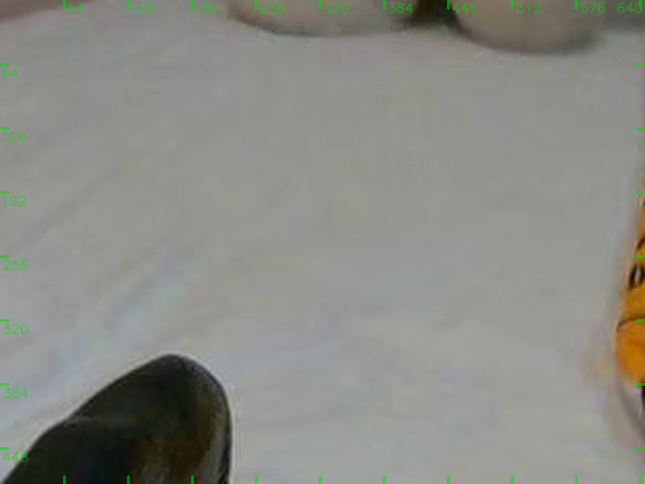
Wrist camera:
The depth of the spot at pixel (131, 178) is 0.631 m.
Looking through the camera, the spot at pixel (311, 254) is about 0.529 m away.
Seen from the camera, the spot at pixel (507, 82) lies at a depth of 0.843 m.
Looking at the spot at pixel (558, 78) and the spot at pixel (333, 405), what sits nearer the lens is the spot at pixel (333, 405).
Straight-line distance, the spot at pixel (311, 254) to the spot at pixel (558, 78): 0.454 m.
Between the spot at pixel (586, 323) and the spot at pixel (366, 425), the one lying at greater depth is the spot at pixel (586, 323).
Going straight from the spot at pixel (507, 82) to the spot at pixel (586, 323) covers 0.449 m.
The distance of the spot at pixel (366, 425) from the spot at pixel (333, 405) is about 0.022 m.
